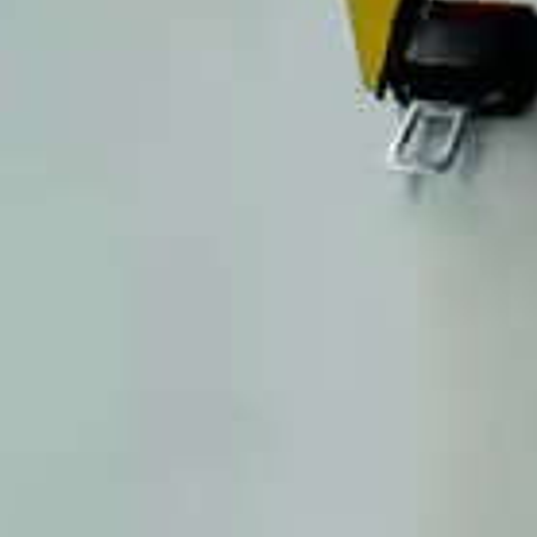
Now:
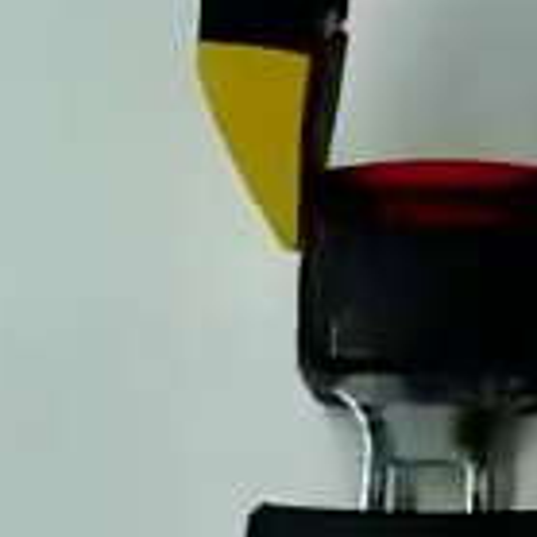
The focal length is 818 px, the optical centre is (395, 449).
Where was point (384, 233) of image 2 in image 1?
moved
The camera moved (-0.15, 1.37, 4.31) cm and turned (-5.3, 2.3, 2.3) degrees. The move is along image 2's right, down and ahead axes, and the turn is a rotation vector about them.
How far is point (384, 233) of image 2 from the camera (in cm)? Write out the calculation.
Same point in image 1: it moved, so can't triangulate
Depth by eye ~ 13.7 cm
